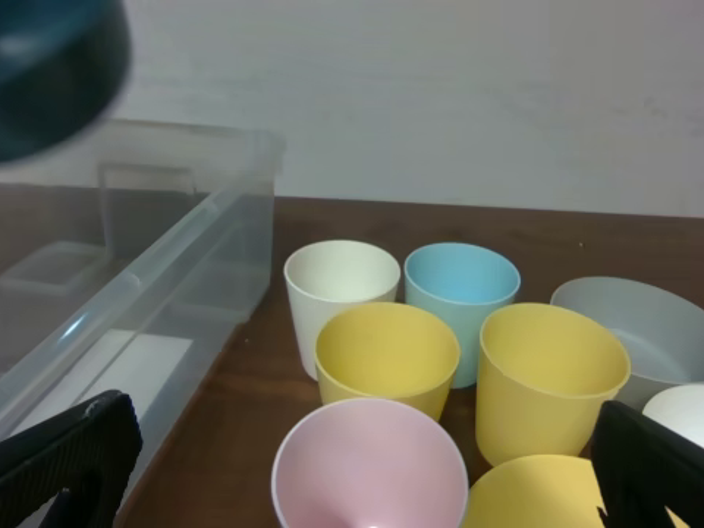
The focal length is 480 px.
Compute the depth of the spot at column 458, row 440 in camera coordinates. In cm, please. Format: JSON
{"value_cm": 29.9}
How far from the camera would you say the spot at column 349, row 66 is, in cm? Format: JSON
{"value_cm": 53.1}
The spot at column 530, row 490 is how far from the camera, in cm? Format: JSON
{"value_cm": 23.1}
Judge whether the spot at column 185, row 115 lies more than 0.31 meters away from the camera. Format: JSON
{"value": true}
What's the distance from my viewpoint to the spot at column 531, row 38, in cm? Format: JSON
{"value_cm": 50.1}
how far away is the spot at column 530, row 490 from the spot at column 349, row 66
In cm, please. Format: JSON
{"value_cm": 45.6}
